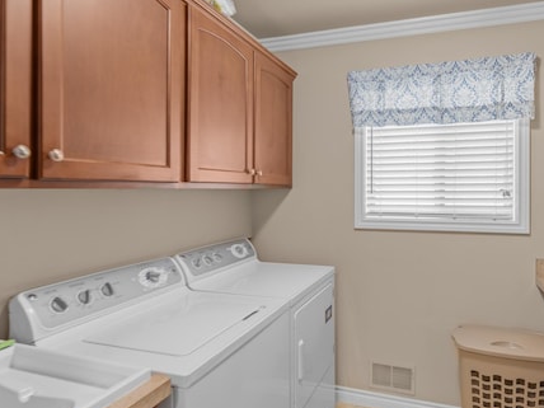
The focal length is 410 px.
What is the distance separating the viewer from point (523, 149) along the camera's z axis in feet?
7.09

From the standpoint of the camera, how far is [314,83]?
8.81ft

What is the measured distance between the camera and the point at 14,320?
1.36m

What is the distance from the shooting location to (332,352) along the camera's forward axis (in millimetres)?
2387

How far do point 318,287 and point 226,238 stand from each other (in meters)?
0.74

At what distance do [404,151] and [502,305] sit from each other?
107 cm

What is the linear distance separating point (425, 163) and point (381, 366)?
51.5 inches

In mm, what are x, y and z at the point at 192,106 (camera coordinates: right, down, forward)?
(-299, -374, 1650)

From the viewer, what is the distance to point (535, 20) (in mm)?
2153

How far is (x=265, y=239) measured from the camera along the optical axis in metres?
2.84

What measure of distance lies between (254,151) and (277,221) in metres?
0.74

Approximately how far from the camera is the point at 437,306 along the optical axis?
2.35 metres

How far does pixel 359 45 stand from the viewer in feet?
8.43

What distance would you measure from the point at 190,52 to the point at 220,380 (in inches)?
46.9

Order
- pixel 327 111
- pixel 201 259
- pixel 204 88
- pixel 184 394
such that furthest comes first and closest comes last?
pixel 327 111 → pixel 201 259 → pixel 204 88 → pixel 184 394

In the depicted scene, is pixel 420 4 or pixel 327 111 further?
pixel 327 111

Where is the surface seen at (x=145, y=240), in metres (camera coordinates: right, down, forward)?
(-0.59, 0.18, 1.99)

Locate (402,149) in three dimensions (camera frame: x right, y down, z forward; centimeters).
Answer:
(81, -33, 248)

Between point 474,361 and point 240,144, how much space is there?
1.61 m

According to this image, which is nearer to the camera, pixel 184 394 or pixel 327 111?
pixel 184 394

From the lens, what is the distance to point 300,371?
6.00 ft

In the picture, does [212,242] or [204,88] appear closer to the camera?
[204,88]

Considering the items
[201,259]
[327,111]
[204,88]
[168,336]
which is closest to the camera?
[168,336]
